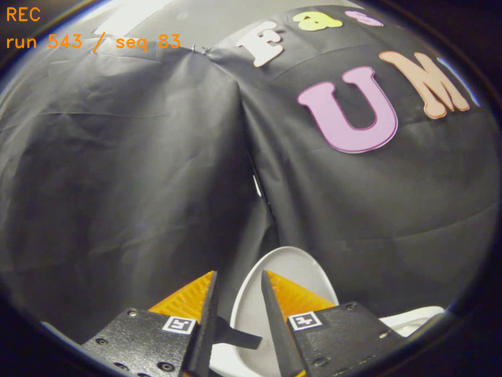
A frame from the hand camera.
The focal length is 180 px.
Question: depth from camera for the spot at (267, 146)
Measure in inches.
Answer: approx. 23.8 in

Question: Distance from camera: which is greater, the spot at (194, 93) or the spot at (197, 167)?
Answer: the spot at (194, 93)

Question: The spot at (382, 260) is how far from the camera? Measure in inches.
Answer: approx. 14.5 in

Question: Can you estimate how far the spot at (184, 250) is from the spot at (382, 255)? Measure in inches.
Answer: approx. 20.9 in

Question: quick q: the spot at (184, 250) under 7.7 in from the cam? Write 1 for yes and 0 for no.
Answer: 0

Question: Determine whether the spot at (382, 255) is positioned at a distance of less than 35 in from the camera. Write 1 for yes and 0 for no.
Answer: 1

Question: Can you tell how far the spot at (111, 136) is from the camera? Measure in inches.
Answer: approx. 13.2 in

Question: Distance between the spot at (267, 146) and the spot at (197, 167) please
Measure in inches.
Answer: approx. 11.0 in

